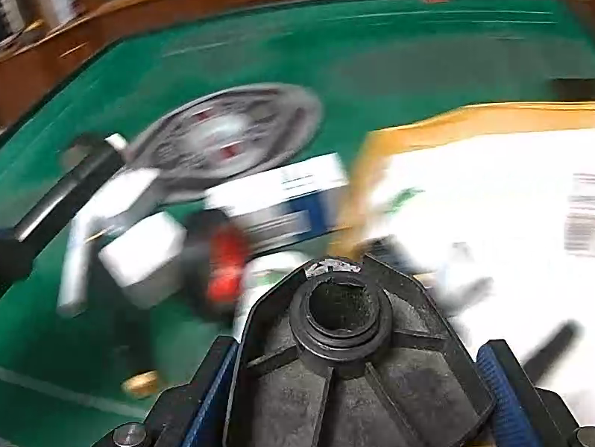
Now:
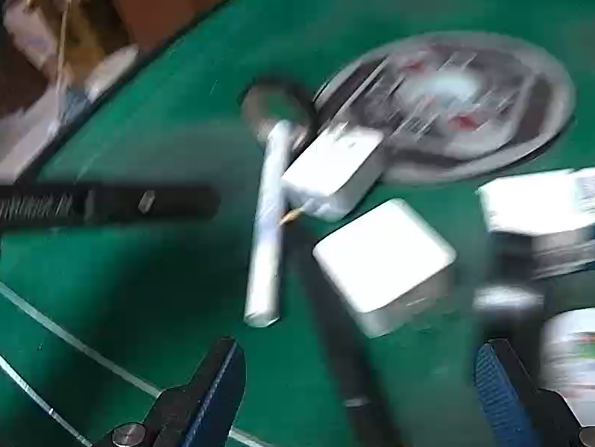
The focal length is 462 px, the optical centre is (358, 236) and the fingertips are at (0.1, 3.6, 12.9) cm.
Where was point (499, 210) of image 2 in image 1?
[219, 202]
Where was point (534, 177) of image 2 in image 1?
[252, 177]
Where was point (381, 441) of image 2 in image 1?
[135, 370]
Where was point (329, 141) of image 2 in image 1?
[121, 179]
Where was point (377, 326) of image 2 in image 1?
[145, 298]
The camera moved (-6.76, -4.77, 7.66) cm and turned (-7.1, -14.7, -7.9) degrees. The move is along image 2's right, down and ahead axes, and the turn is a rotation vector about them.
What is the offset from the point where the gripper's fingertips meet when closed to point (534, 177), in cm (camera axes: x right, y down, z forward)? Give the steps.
Match in image 1: (252, 177)
Lens distortion: too large to triangulate
Estimated depth ≈ 19.9 cm
Right of the camera ≈ 8.0 cm
Down from the camera ≈ -2.7 cm
From the fingertips = (right, down, depth) − fingertips = (8.0, -2.7, 19.9) − (0.1, 3.6, 12.9) = (7.9, -6.3, 7.0) cm
If I closed now, would that point be between the fingertips? no
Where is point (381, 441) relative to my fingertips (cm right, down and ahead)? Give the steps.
Match in image 1: (135, 370)
Lens distortion: large, but it has little effect on this depth
Without the rotation = (135, 370) rotated by (7.1, 14.7, 7.9) degrees = (260, 281)
Shift in y = 281 − 441 = -160 px
Pixels from centre = 281 − 236 = 45 px
Depth = (focal length × move down − pixels from centre × move ahead) / shift = (462 × (-4.77) − 45 × 7.66) / (-160) = (-2203.74 − 344.7) / (-160) = -2548.44 / (-160) = 15.9 cm
Right of the camera ≈ 0.9 cm
Down from the camera ≈ 7.6 cm
From the fingertips = (right, down, depth) − fingertips = (0.9, 7.6, 15.9) − (0.1, 3.6, 12.9) = (0.8, 4.0, 3.0) cm
If I closed now, would that point be between the fingertips? no
